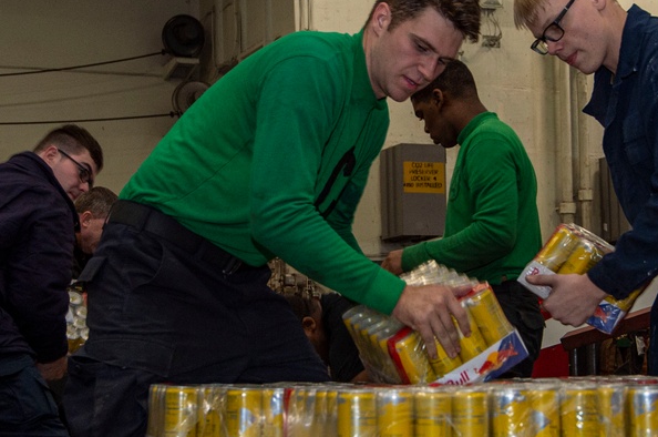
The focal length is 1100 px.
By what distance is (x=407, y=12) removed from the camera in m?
2.90

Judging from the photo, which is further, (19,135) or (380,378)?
(19,135)

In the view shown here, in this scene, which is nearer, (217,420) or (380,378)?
(217,420)

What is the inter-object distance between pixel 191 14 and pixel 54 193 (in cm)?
1098

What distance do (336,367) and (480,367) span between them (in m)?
2.60

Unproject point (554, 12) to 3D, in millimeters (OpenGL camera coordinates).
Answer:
(648, 590, -3191)

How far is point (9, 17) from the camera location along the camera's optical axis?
1442 centimetres

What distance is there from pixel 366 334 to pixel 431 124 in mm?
2278

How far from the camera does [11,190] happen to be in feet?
13.4

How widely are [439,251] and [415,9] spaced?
64.7 inches

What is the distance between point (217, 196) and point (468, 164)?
187 cm

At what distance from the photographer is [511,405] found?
2.18m

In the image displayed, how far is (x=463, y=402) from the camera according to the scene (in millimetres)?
2156

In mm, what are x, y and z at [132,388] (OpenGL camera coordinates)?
(-509, -440, -2837)

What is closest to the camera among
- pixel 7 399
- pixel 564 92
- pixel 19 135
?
pixel 7 399

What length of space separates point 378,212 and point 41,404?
24.0 ft

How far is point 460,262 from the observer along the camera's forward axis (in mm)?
4319

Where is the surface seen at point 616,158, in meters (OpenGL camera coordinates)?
(0.85, 0.18, -3.27)

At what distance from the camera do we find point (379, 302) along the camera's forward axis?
266cm

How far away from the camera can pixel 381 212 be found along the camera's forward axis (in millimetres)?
10987

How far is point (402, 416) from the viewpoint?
2127mm

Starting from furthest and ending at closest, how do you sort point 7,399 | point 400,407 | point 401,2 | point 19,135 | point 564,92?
point 19,135
point 564,92
point 7,399
point 401,2
point 400,407
